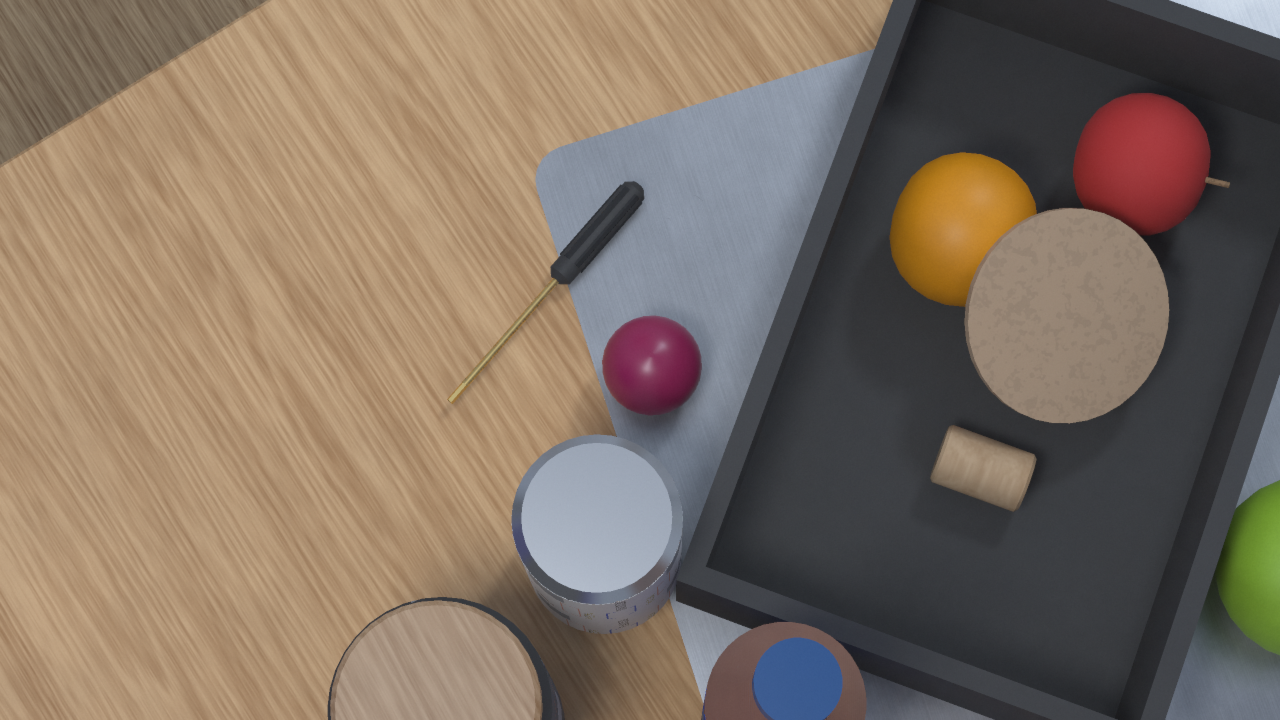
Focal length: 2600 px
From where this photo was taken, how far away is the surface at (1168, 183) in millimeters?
1088 millimetres.

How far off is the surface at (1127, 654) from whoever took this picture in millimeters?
1103 millimetres.

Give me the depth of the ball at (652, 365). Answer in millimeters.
1091 millimetres.

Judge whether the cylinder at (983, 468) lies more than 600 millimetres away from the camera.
Yes.

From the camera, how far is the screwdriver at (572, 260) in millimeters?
1132 millimetres.

